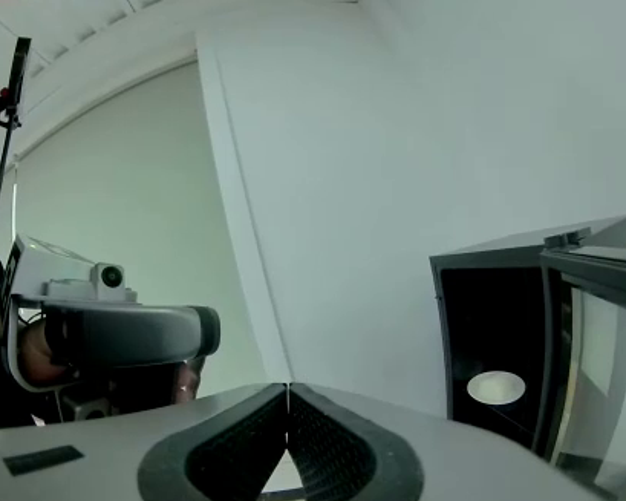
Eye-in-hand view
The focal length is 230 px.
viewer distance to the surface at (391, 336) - 88.3 centimeters.
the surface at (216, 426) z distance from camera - 5.8 centimeters.
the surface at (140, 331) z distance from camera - 7.5 centimeters.
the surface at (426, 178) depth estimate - 95.0 centimeters.
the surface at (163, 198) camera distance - 97.7 centimeters.
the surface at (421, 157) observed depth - 95.8 centimeters.
